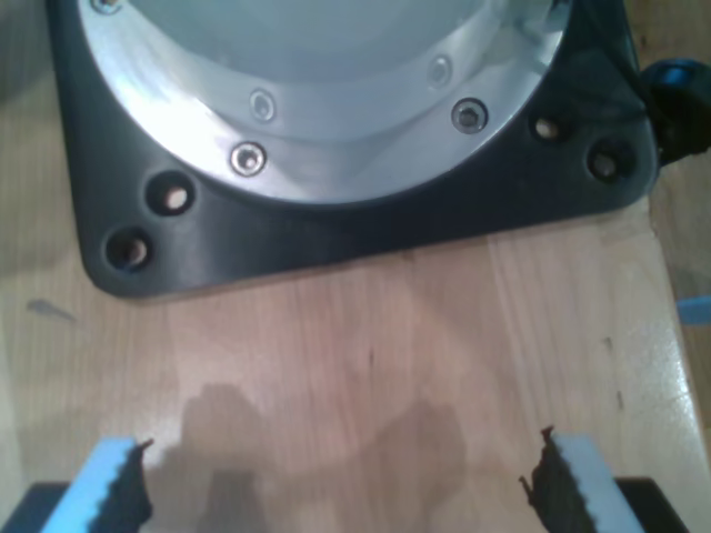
> Estimate depth: the black base plate at [367, 222].
[A] 7.5 cm [B] 34.2 cm [C] 16.0 cm
C
> What's the depth to point [210, 140]?
[A] 15.9 cm [B] 25.0 cm [C] 10.1 cm
A
> How much distance separates the camera from point [517, 342]?
[A] 8.9 cm [B] 17.1 cm
B
> How far is point [200, 252] from me, looking through this camera?
[A] 26.9 cm [B] 17.1 cm [C] 42.4 cm
B
> How far back from the lens is point [26, 217]?
[A] 17.7 cm [B] 10.5 cm [C] 51.1 cm [D] 30.1 cm
A
> Distance of point [114, 430] from the lens?
[A] 34.3 cm [B] 17.2 cm
B
> please estimate depth for point [120, 301]
[A] 27.1 cm [B] 17.5 cm
B
